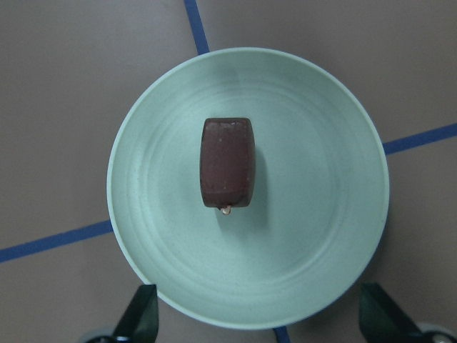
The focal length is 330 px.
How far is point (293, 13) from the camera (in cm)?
27.9
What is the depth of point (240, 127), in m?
0.218
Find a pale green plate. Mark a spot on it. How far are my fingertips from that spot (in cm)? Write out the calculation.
Where the fingertips would meet: at (255, 291), depth ~ 16.0 cm
Pale green plate: at (264, 266), depth ~ 24.4 cm
Ahead = object depth - fingertip depth = 24.4 - 16.0 = 8.4 cm
Right of the fingertips ~ 1.2 cm
Down from the fingertips ~ 1.2 cm
Straight-line distance = sqrt(ahead**2 + right**2 + down**2) = sqrt(8.4**2 + 1.2**2 + 1.2**2) = 8.6 cm
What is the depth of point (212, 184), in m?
0.213
